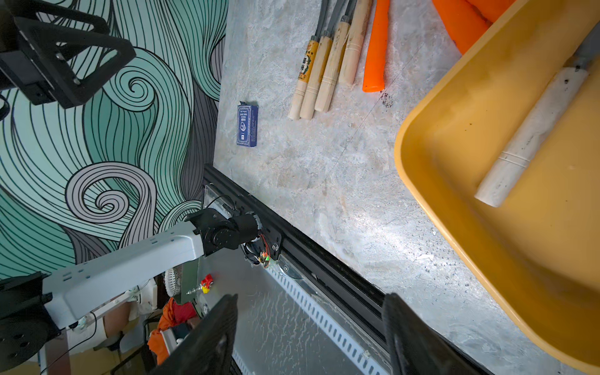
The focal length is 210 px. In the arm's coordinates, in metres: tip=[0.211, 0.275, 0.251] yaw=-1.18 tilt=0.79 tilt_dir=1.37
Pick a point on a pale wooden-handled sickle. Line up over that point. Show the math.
Pale wooden-handled sickle: pixel (515, 158)
Spot straight below the gripper: (426, 217)
Gap right in the image ≈ 0.081 m
Gap up in the image ≈ 0.069 m
Image right, in the arm's axes = (cos(yaw), sin(yaw)) = (cos(-1.18), sin(-1.18)) = (0.381, -0.925)
Image up, in the arm's axes = (-sin(yaw), cos(yaw)) = (0.925, 0.381)
Move = gap right × image right + gap up × image up = 0.081 × (0.381, -0.925) + 0.069 × (0.925, 0.381) = (0.095, -0.049) m
Goal = tip + move = (0.211, 0.275) + (0.095, -0.049) = (0.306, 0.226) m
Distance to move = √(0.095² + (-0.049)²) = 0.107 m
Lined up before moving (within 0.02 m)? 0.107 ≥ 0.02, so no
